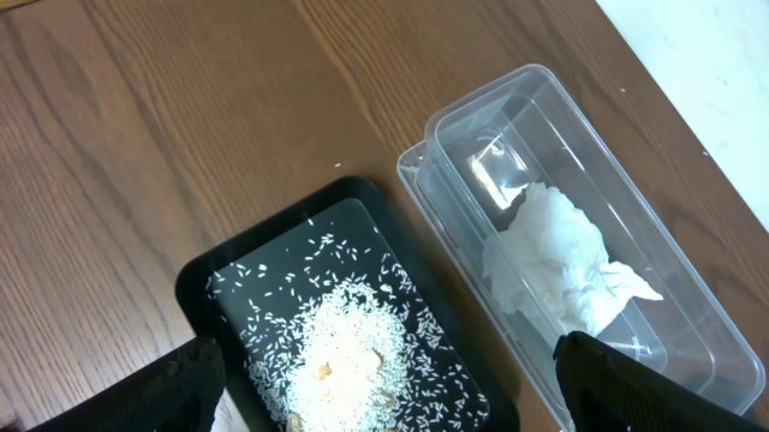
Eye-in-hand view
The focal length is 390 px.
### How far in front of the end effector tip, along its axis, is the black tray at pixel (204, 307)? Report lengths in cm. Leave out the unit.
20.2

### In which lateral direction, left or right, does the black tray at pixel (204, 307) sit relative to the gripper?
left

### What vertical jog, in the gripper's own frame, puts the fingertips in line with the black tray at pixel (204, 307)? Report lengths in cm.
15.1 down

